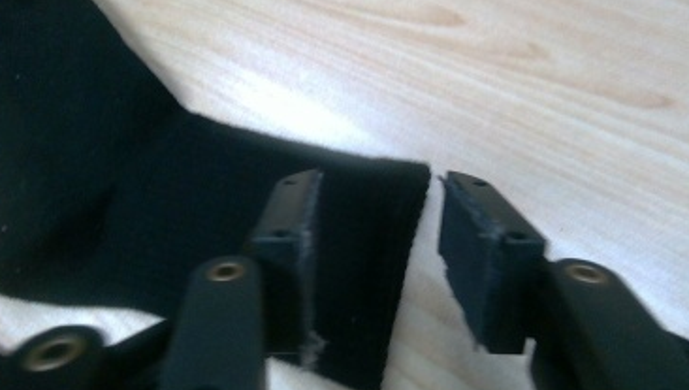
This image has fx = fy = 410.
Pick the nearer of the point at 535,264 and the cuff at 356,245.
The point at 535,264
Give me the range from the camera to the point at 336,315. In cm, please. Round it. Say it as you would aloud.
Ten centimetres
Depth estimate for the point at 584,8, please. In cm, please. Round it. Say it as you would aloud.
Seventeen centimetres
